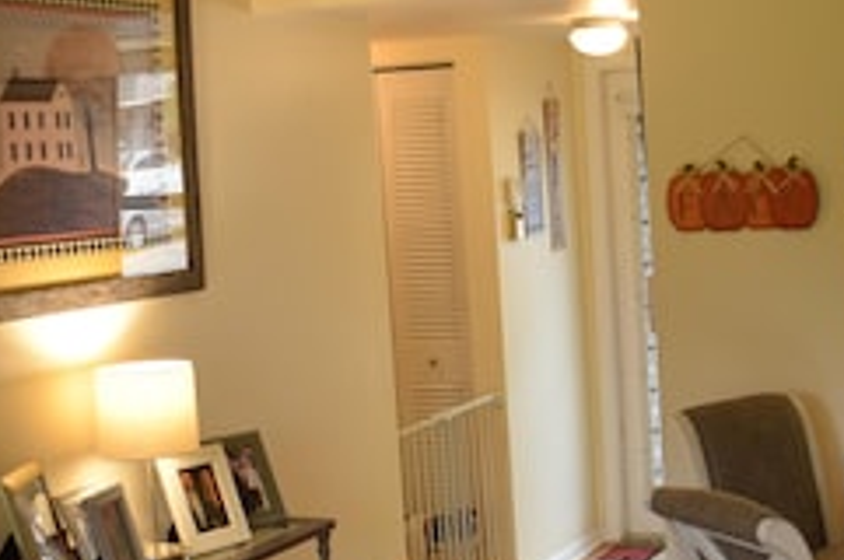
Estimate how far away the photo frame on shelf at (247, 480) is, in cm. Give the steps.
Opposite edges: (235, 432), (275, 525)
Real size ≈ 24.9 cm
Size in the image = √((275 - 235)² + (525 - 432)²) = 101 px
Focal length ≈ 1820 px
Distance = focal length × real size / size in the image = 1820 × 24.9 / 101 = 448.7 cm
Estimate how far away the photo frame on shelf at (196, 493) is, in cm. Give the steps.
Opposite edges: (190, 450), (217, 550)
Real size ≈ 24.3 cm
Size in the image = √((217 - 190)² + (550 - 450)²) = 104 px
Distance = focal length × real size / size in the image = 1820 × 24.3 / 104 = 425.2 cm
